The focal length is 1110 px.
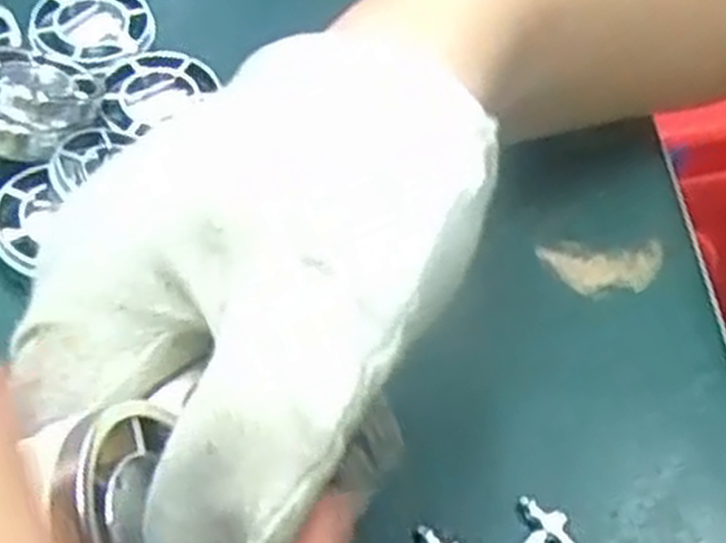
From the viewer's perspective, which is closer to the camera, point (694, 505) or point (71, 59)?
point (694, 505)

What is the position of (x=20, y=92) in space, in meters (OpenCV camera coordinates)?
(-0.096, -0.051, 0.307)

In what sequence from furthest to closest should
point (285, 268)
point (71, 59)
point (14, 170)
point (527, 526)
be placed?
point (71, 59), point (14, 170), point (527, 526), point (285, 268)

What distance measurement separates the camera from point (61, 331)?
0.595ft

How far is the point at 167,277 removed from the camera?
183 millimetres

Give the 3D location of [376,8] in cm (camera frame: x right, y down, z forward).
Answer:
(0.3, -6.0, 24.8)

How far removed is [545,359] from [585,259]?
1.50 inches

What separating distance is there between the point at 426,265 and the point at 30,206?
15.1 centimetres

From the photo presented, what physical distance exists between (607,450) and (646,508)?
17mm

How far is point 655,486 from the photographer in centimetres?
28.4

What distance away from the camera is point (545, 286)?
0.315 meters

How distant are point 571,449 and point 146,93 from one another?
162 mm

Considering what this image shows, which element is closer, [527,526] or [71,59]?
[527,526]

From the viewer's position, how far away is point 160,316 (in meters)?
0.184

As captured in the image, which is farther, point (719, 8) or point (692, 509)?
point (719, 8)

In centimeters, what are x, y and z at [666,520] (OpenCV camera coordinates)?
(7.4, 6.0, 27.9)

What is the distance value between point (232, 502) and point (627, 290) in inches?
7.31

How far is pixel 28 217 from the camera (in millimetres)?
304

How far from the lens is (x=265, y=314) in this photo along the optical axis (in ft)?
0.612

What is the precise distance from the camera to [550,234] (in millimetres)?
327

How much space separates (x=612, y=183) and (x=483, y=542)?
0.128m

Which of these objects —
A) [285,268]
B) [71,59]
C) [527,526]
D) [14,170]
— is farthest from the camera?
[71,59]

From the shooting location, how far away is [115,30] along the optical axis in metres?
0.349
